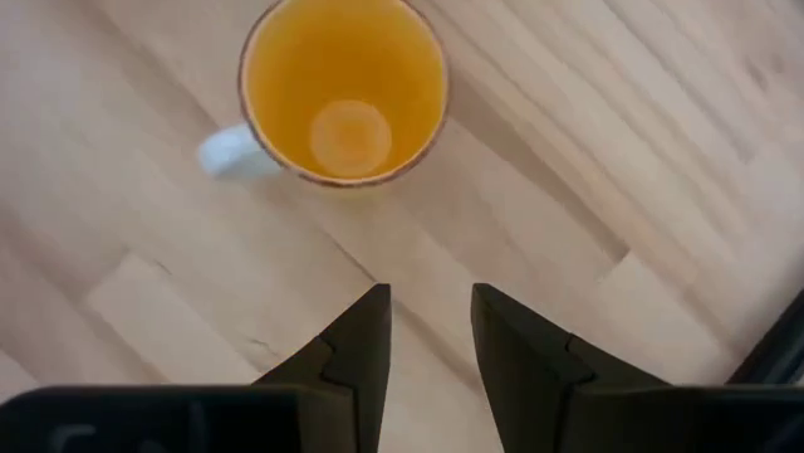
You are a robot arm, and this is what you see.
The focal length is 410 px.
<question>After a 90-degree counterclockwise rotation of the image, is the pale handle at x=233, y=156 positioned below or above the mug at x=364, y=139?</question>
<answer>Below.</answer>
<question>In a frame centered on the pale handle at x=233, y=156 with image x pointing right, is the x coordinate of the mug at x=364, y=139 positive or negative?</question>
<answer>Positive.</answer>
